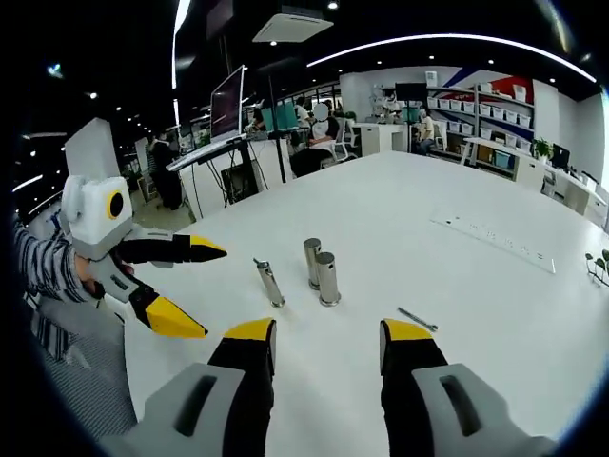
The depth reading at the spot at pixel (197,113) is 3.535 m.
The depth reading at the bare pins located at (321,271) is 0.195 m.
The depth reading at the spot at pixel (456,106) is 3.149 m.
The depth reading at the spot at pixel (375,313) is 0.202 m.
